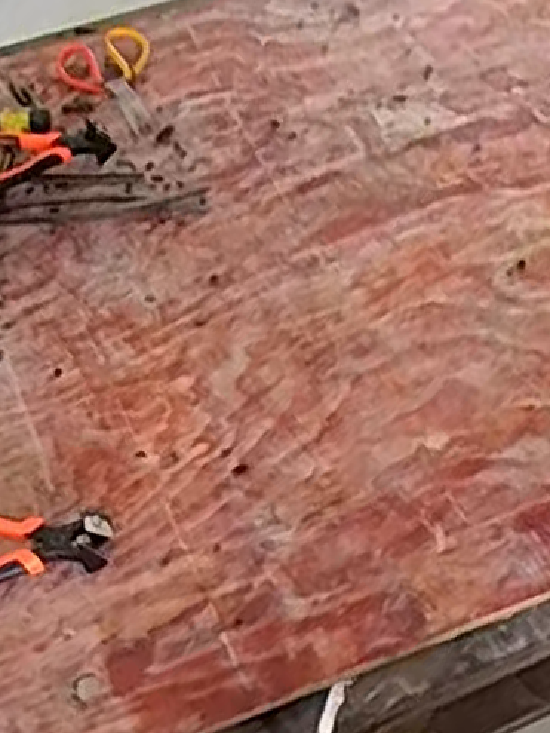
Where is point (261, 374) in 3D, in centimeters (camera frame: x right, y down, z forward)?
(-1.3, 0.7, 87.9)

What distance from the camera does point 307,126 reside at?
1.110m

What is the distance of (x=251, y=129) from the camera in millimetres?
1110

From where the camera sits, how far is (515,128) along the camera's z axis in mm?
1098

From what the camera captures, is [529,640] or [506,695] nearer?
[529,640]

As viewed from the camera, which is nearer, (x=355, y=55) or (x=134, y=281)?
(x=134, y=281)

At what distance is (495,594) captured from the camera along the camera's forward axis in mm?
735

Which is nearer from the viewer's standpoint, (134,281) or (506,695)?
(506,695)

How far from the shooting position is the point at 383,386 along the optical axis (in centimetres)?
86.7

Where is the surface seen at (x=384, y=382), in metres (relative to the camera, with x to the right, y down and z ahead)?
(0.098, 0.014, 0.870)

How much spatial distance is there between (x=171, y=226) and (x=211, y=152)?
0.432 ft

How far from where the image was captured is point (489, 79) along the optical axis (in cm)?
116.2

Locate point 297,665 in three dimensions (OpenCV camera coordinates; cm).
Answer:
(1.6, 21.8, 69.9)

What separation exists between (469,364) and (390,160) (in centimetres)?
29.6

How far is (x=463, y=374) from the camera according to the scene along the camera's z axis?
875 mm

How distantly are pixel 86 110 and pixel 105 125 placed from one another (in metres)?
0.047

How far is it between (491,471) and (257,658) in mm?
254

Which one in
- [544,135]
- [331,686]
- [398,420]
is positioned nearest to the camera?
[331,686]

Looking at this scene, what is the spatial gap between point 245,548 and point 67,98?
65.3 centimetres

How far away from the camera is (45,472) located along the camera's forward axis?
2.633ft

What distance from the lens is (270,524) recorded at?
0.772 meters

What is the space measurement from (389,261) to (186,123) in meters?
0.323

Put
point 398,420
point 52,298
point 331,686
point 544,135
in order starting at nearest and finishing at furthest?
point 331,686 → point 398,420 → point 52,298 → point 544,135
